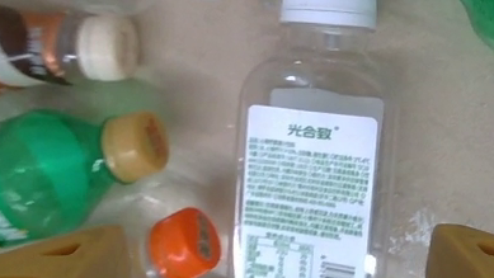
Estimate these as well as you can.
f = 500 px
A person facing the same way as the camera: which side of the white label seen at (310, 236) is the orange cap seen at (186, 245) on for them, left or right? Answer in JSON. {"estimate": "left"}
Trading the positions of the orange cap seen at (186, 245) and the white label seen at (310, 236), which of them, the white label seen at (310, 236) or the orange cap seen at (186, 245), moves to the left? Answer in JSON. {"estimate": "the white label"}
